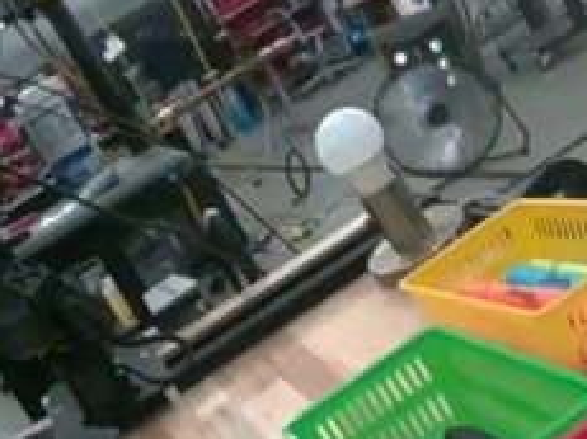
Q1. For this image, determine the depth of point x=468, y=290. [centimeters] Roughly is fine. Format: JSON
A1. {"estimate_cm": 57}

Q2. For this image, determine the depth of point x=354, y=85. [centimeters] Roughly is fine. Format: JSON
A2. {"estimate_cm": 418}

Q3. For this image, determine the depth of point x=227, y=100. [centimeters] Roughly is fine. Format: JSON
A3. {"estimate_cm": 410}

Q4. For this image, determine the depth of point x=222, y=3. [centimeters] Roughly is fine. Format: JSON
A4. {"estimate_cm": 401}

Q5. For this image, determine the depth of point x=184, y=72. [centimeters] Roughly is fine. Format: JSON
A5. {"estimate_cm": 403}

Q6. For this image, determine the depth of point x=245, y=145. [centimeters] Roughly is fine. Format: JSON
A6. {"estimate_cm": 417}

